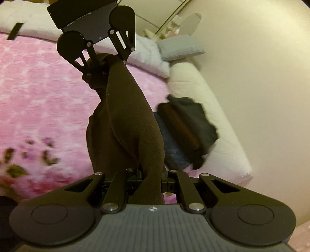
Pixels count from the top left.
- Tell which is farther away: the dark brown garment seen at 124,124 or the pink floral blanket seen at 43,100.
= pink floral blanket
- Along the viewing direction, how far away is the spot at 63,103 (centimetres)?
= 52.5
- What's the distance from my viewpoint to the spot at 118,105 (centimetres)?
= 12.7
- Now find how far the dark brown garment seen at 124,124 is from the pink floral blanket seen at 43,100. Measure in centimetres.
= 56.4
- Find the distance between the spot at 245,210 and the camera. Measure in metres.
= 0.046
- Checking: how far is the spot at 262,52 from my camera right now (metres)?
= 0.767
